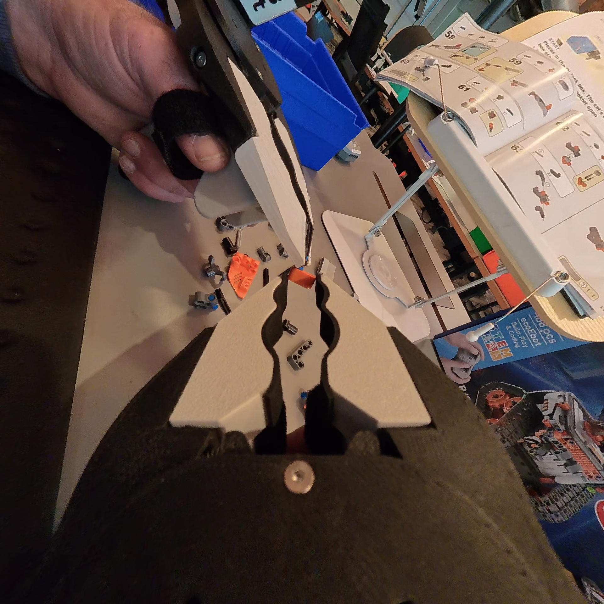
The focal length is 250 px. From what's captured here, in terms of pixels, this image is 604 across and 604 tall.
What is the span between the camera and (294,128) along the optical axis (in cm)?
34.3

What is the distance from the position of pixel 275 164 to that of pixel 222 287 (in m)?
0.122

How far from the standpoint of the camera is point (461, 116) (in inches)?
9.88

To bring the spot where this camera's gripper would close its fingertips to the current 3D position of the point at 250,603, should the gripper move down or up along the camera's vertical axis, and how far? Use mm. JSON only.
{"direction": "down", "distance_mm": 58}

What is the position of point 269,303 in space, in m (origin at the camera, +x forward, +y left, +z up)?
(0.106, 0.014, -0.001)

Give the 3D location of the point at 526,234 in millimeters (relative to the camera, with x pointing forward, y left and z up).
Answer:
(236, -209, 63)

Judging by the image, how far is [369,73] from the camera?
2279mm

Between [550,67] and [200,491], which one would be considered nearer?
[200,491]

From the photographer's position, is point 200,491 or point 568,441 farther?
point 568,441

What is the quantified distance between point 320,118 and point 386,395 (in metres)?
0.377

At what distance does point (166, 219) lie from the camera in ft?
0.704

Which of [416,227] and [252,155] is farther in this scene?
[416,227]

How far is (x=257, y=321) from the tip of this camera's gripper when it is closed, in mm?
63

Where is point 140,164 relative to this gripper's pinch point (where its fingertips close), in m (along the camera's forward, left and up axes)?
(0.015, 0.107, 0.075)

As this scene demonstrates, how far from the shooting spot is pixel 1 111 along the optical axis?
153 millimetres

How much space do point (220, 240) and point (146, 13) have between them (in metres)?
0.142

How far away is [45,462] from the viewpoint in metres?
0.109

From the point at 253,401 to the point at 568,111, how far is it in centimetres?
42.2

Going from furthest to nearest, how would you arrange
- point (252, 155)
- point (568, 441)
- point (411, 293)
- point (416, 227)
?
point (416, 227) > point (411, 293) > point (568, 441) > point (252, 155)

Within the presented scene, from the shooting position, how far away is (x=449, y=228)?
1748mm

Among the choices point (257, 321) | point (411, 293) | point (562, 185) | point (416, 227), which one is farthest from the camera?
point (416, 227)

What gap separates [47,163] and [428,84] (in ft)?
1.159

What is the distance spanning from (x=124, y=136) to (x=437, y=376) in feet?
0.712

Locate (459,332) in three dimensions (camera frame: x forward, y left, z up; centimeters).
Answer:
(38.4, -23.9, -4.7)

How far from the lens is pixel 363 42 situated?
2039mm

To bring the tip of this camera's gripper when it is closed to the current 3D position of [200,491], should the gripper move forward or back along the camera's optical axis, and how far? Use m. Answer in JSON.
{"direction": "back", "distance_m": 0.105}

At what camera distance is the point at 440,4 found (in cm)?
487.1
